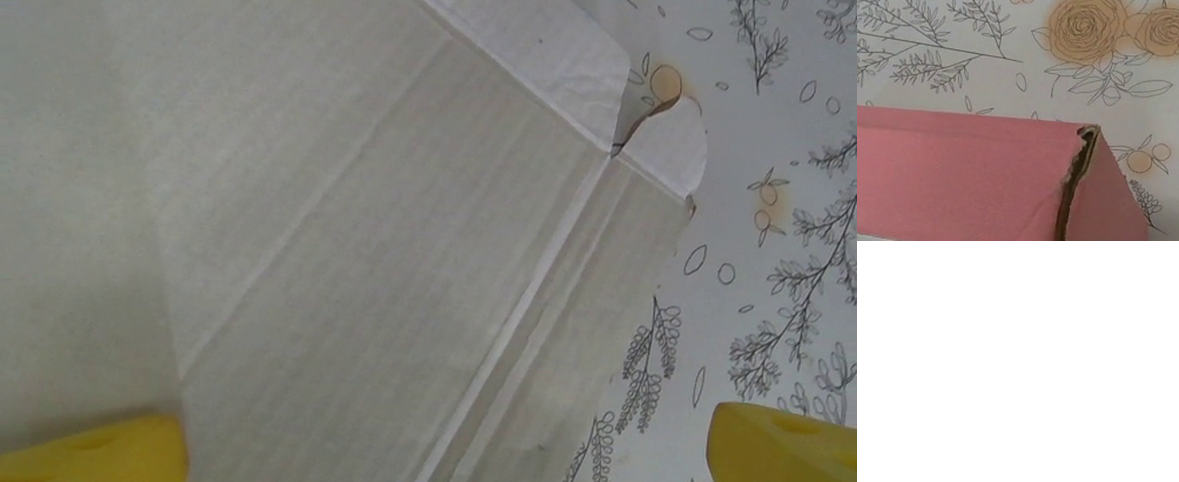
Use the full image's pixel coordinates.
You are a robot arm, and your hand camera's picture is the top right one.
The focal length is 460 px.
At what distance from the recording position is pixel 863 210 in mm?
87

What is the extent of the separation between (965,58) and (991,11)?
3.0 centimetres

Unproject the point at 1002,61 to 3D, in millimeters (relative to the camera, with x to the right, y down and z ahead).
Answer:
(-8, -31, 252)

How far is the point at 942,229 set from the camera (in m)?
0.08

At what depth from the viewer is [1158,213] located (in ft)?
0.66

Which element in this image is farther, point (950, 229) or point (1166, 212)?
point (1166, 212)

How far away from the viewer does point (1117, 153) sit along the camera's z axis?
0.22 metres

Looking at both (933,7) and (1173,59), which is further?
(933,7)

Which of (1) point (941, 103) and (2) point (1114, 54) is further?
(1) point (941, 103)

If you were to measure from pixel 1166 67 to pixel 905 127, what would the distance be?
16.1 centimetres

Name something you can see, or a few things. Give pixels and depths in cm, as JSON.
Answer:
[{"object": "thin cardboard paper box", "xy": [912, 177], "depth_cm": 8.8}]

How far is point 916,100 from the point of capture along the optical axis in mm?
261

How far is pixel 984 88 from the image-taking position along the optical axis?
25.0cm

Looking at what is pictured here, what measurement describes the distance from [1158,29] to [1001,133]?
0.17 metres

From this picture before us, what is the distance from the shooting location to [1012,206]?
0.261ft

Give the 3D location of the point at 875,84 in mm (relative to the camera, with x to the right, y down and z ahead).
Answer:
(-81, -20, 274)

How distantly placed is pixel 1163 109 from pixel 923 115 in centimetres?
14.9

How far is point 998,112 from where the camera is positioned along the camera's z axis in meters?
0.24
